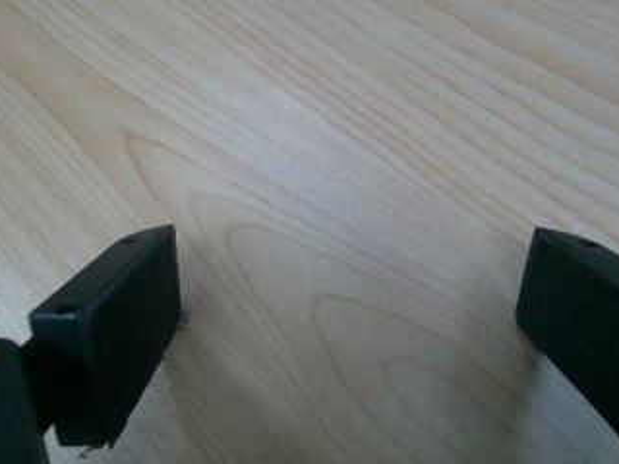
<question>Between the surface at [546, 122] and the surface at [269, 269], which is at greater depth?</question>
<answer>the surface at [546, 122]</answer>
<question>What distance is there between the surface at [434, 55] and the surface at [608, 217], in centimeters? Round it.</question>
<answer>around 7cm</answer>
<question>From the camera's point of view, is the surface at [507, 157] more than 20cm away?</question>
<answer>no</answer>
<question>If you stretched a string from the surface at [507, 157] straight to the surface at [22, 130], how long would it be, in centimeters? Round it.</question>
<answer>around 15cm</answer>
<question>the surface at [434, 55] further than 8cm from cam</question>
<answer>yes</answer>
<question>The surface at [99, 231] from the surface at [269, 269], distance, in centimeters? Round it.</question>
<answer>around 5cm</answer>
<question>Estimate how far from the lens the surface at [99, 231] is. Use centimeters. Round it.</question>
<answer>around 11cm</answer>
